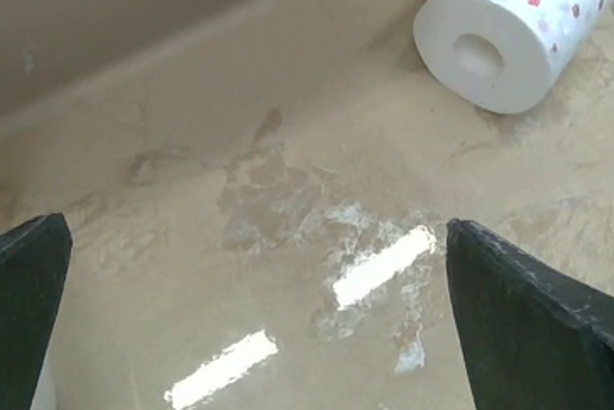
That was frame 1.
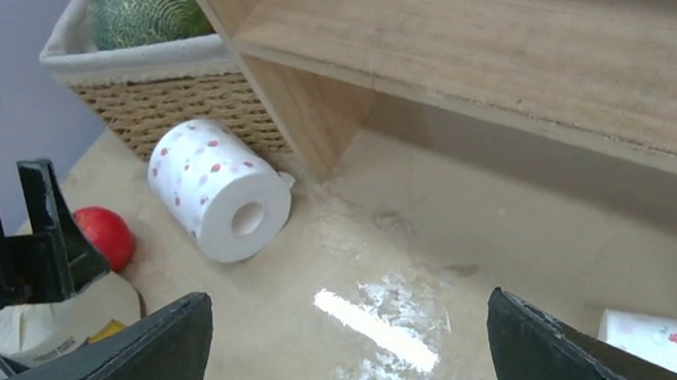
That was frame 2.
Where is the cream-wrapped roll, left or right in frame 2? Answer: left
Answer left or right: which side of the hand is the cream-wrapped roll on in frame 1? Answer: right
